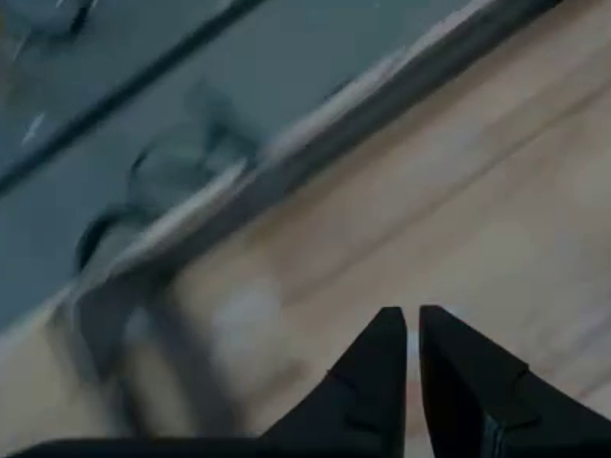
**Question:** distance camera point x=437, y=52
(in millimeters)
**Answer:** I'd estimate 314 millimeters.

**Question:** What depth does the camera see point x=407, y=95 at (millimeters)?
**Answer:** 322 millimeters.

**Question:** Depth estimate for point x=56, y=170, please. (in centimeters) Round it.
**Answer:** About 161 centimeters.

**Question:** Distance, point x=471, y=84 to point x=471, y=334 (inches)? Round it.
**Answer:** Roughly 11 inches.

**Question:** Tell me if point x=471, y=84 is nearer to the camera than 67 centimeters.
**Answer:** Yes.

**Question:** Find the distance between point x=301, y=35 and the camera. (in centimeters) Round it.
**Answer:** Approximately 144 centimeters.

